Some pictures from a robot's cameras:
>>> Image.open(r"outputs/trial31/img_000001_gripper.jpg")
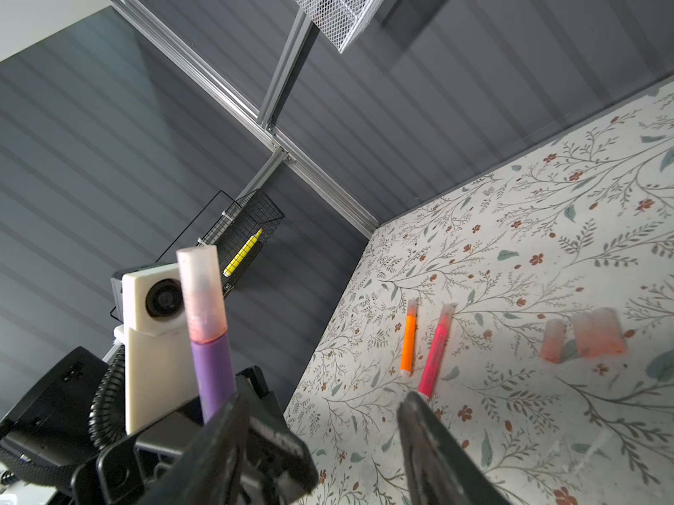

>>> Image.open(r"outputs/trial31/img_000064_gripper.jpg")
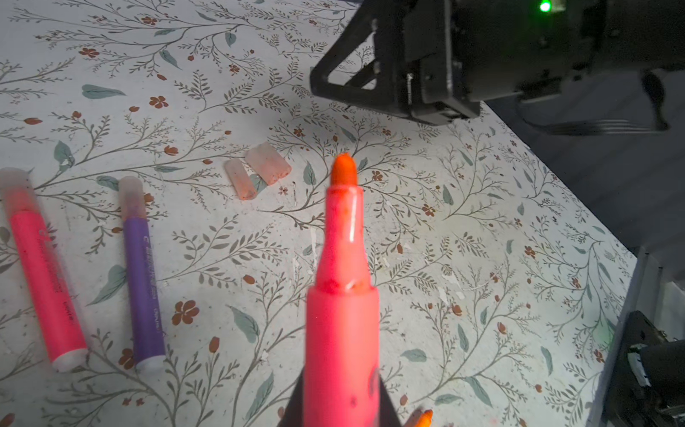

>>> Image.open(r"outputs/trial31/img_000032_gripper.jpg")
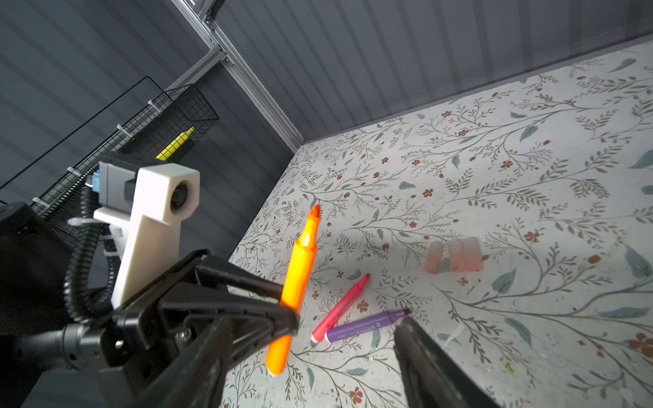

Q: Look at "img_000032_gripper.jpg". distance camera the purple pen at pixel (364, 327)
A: 29.8 centimeters
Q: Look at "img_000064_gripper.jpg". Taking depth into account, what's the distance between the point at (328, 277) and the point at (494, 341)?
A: 28.6 centimeters
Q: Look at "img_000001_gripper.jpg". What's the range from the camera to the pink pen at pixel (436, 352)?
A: 39.9 centimeters
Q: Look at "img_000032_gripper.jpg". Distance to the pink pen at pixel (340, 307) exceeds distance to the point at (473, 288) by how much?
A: 7.4 centimeters
